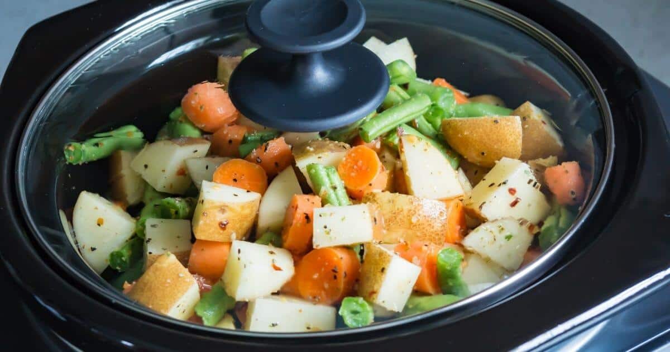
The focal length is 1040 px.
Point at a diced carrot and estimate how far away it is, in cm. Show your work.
Pixel: (328, 274)
Edge pixels: (298, 289), (358, 258)
Size in the image = sqrt((358 - 298)^2 + (289 - 258)^2) = 68 px
Real size ≈ 2.9 cm
Distance = focal length * real size / size in the image = 1040 * 2.9 / 68 = 44.4 cm
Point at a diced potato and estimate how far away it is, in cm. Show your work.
Pixel: (288, 315)
Edge pixels: (247, 314), (335, 317)
Size in the image = sqrt((335 - 247)^2 + (317 - 314)^2) = 88 px
Real size ≈ 3.7 cm
Distance = focal length * real size / size in the image = 1040 * 3.7 / 88 = 43.7 cm
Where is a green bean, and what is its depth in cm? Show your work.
Pixel: (104, 144)
Edge pixels: (65, 156), (143, 134)
Size in the image = sqrt((143 - 65)^2 + (156 - 134)^2) = 81 px
Real size ≈ 4.2 cm
Distance = focal length * real size / size in the image = 1040 * 4.2 / 81 = 53.9 cm
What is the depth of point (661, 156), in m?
0.464
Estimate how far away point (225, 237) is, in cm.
46.3
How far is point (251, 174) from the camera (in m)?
0.487
